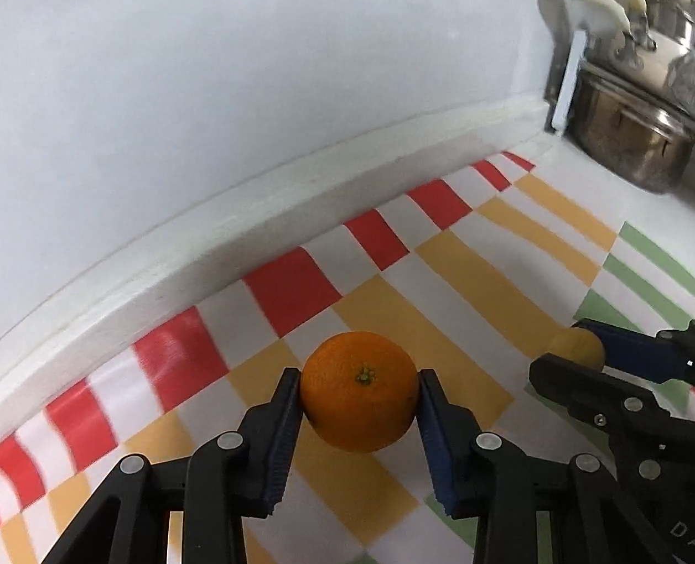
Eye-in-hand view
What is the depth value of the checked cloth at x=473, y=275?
209 millimetres
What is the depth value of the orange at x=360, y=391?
100 millimetres
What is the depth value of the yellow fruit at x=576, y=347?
118 millimetres
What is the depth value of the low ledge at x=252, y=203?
181 millimetres
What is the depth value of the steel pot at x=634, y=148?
289 millimetres
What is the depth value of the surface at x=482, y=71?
255 millimetres
